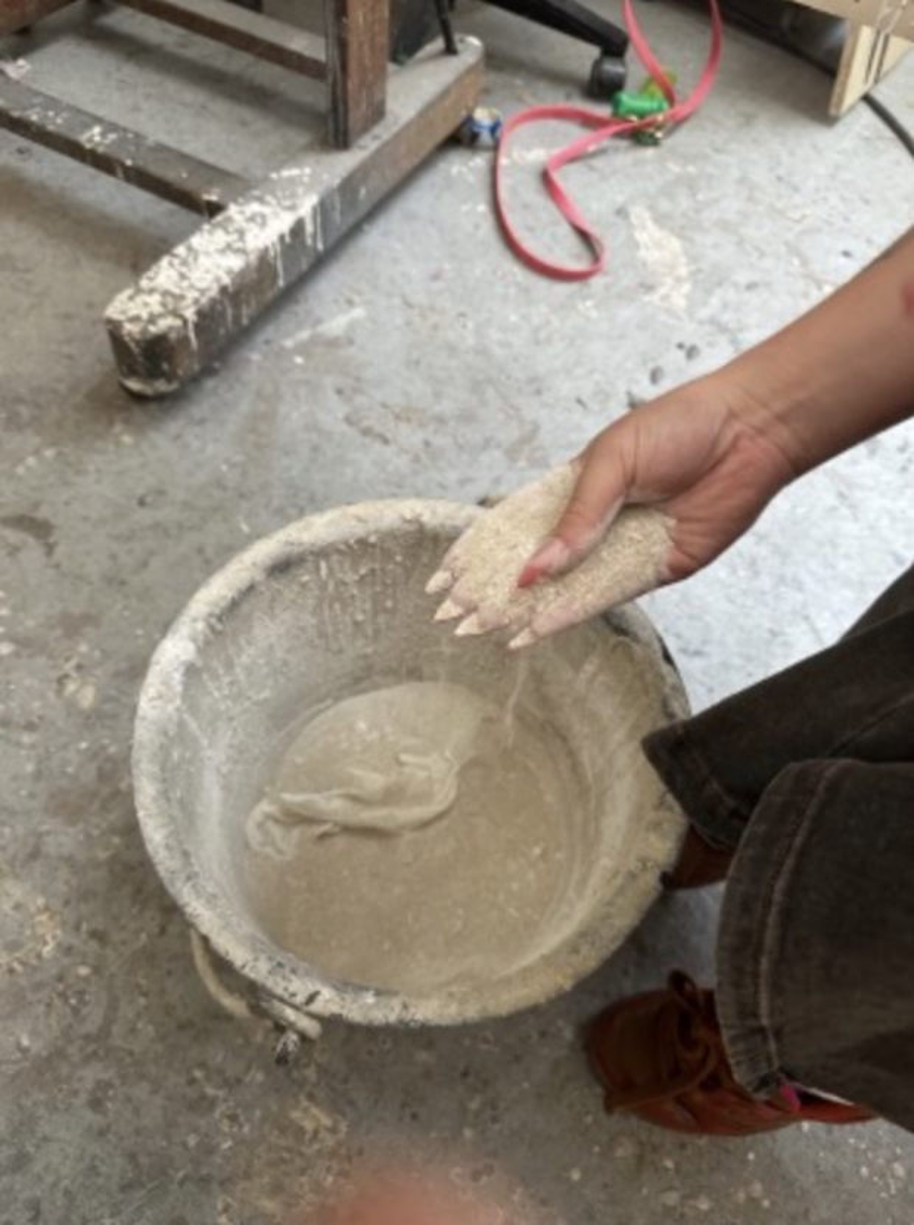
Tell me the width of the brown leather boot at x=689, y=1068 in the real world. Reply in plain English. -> The width of the brown leather boot at x=689, y=1068 is 88 millimeters.
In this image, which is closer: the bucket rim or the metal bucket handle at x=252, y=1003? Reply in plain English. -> Of the bucket rim and the metal bucket handle at x=252, y=1003, the shallower in depth is the bucket rim.
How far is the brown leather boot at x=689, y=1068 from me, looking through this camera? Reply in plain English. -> Along the camera's viewing axis, the brown leather boot at x=689, y=1068 is 1077 millimeters out.
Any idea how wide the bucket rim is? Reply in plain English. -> Measured across, the bucket rim comes to 307 millimeters.
